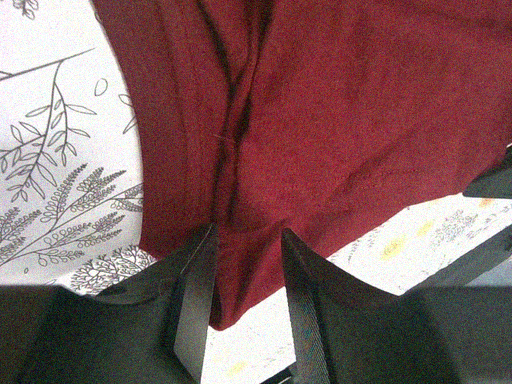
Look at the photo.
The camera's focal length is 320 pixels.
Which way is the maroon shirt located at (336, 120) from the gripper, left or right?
right

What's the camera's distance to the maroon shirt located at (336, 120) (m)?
roughly 0.146 m

